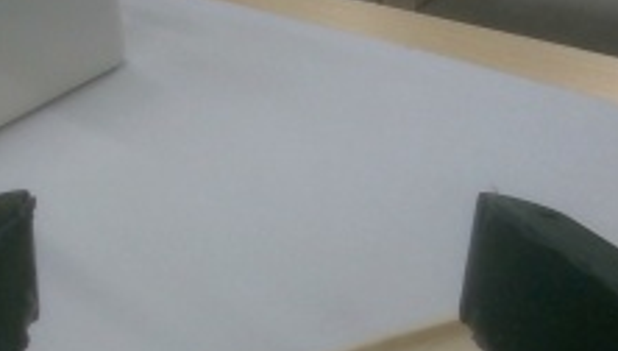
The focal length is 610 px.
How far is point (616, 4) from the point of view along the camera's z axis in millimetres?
2084

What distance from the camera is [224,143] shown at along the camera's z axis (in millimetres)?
363

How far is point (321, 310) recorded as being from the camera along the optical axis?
0.870ft

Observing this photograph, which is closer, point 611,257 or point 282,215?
point 611,257

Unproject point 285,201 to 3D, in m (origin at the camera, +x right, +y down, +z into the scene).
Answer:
(-0.013, 0.014, 0.321)

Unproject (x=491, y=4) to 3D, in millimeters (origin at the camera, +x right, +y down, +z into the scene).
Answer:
(580, -559, 2126)

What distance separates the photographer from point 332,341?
0.829 feet

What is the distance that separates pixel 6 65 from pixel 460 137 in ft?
0.909

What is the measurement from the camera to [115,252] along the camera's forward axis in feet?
0.950

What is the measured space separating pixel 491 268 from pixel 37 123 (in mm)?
353

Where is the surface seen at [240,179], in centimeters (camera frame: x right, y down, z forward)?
(-3.8, 0.2, 33.4)

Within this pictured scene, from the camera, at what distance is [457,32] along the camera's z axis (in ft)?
1.680

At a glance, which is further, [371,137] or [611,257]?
[371,137]

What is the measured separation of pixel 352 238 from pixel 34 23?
23.8cm

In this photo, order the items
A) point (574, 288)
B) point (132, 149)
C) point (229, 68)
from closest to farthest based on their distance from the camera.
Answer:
1. point (574, 288)
2. point (132, 149)
3. point (229, 68)

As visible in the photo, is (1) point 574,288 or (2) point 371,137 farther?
(2) point 371,137

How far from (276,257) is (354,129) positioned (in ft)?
0.373

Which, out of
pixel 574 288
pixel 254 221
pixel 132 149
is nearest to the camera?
pixel 574 288

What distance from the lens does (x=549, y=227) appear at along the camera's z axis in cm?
9.1

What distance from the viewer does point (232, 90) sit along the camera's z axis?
0.408 m

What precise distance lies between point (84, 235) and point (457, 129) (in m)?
0.219

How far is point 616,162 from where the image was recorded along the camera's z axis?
1.130 ft

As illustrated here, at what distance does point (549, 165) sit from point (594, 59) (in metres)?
0.170
